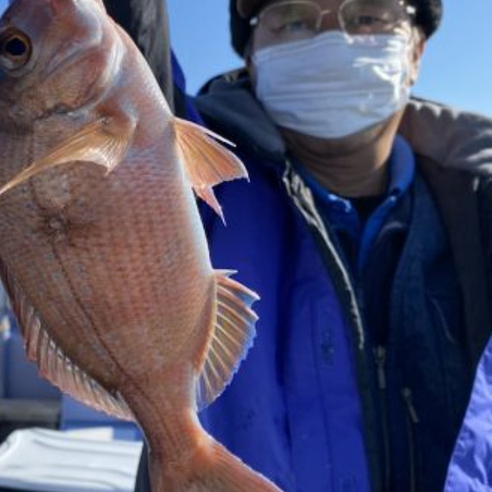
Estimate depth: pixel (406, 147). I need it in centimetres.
94.5 centimetres
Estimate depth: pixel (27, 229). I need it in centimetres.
63.8 centimetres
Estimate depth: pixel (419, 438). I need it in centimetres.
79.9 centimetres
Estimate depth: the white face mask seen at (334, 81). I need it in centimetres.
92.1 centimetres
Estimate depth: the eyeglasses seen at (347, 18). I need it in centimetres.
92.9 centimetres
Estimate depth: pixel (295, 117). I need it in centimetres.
94.2 centimetres
